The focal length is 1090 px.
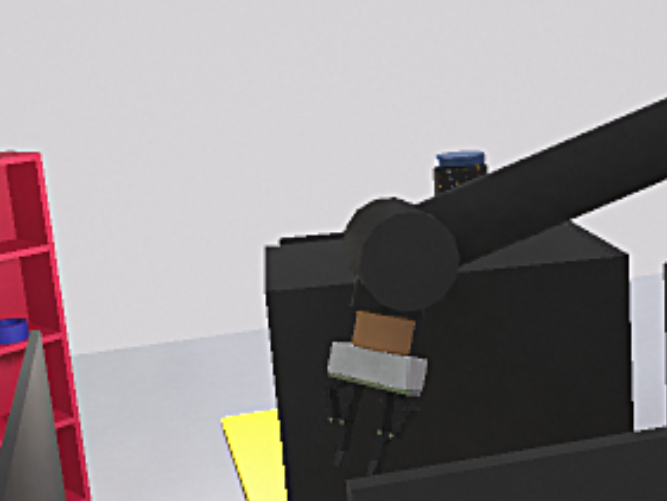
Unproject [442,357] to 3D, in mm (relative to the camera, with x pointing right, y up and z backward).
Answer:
(140, -137, -1388)

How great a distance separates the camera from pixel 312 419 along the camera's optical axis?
139.2 cm

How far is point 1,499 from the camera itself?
4.543 ft

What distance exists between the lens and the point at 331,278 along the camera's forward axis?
4.580 feet

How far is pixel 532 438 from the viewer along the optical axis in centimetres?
141.7

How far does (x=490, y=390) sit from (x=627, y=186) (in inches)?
13.73

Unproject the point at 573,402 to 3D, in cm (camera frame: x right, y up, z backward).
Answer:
(31.3, -19.9, -141.1)

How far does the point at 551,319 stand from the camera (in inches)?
54.65

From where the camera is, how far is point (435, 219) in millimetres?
1162

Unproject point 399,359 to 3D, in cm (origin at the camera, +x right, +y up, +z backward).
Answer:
(7.3, -11.9, -117.9)

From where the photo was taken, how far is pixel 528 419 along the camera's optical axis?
1.412m

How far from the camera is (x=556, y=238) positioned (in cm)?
152.2

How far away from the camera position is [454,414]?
1.404 meters
